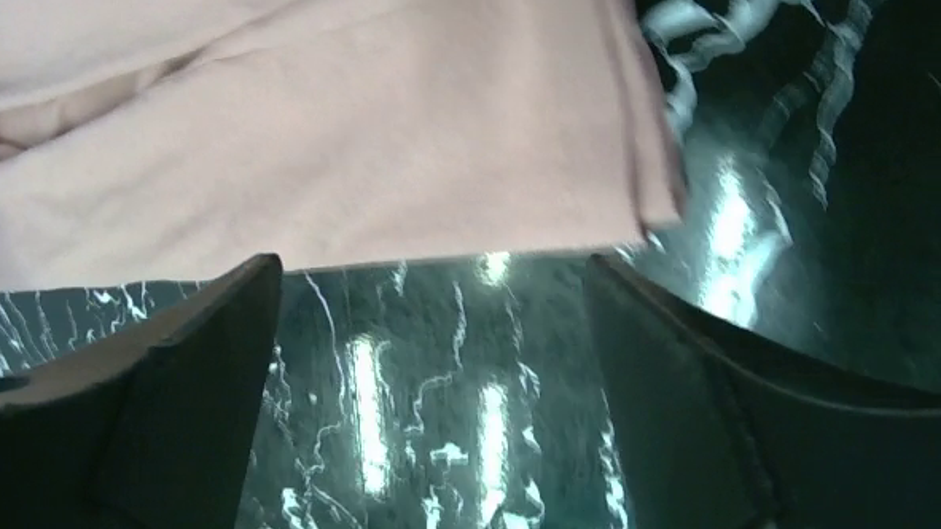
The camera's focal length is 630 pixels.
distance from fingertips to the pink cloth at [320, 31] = 10.5 centimeters
